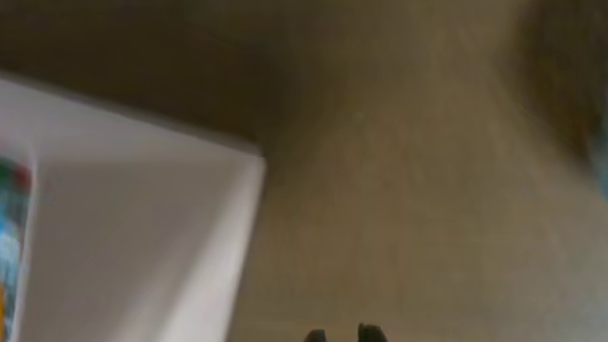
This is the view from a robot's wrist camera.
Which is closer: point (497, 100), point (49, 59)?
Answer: Point (497, 100).
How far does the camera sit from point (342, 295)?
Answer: 7.2 in.
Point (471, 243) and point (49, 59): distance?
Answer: 8.4 in.
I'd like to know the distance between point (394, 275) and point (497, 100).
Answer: 2.9 in.
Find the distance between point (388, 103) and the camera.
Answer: 6.8 in.
